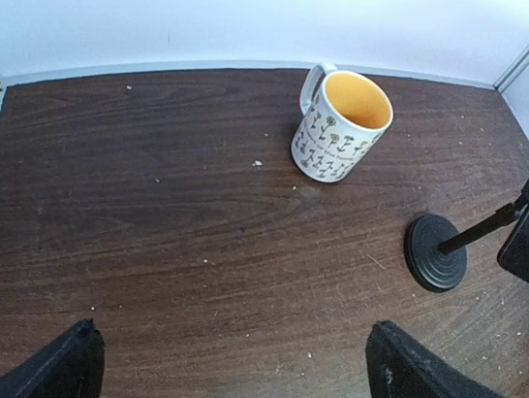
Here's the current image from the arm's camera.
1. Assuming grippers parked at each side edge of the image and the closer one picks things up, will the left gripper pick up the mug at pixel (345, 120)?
No
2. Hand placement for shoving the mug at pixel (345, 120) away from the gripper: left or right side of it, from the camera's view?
Left
